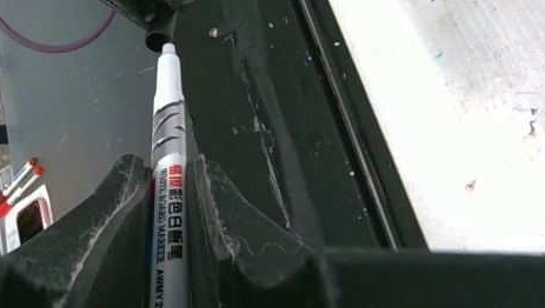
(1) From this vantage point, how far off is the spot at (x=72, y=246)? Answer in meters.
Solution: 0.076 m
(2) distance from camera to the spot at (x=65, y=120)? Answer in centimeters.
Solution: 58.9 cm
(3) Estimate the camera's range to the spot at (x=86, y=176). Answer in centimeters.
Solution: 55.9 cm
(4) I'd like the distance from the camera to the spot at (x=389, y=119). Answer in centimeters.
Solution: 34.2 cm
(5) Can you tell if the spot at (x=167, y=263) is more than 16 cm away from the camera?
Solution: no
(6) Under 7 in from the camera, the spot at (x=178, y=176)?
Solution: yes
